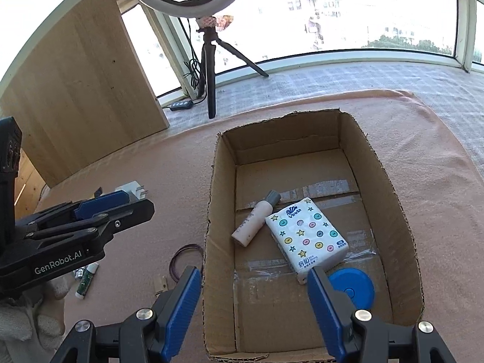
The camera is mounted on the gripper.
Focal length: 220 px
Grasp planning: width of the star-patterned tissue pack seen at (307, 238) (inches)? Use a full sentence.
Measured across, the star-patterned tissue pack seen at (307, 238) comes to 2.1 inches.

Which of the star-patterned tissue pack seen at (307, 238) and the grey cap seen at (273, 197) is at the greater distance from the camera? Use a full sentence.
In this photo, of the star-patterned tissue pack seen at (307, 238) and the grey cap seen at (273, 197), the more distant one is the grey cap.

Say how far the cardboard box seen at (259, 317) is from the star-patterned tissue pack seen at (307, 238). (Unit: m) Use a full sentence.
The actual distance between the cardboard box seen at (259, 317) and the star-patterned tissue pack seen at (307, 238) is close to 0.090 meters.

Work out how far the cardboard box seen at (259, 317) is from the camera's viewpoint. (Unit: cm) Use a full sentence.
The cardboard box seen at (259, 317) has a depth from the camera of 20.3 centimeters.

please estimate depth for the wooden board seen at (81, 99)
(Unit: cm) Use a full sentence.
Seen from the camera, the wooden board seen at (81, 99) lies at a depth of 37.1 centimeters.

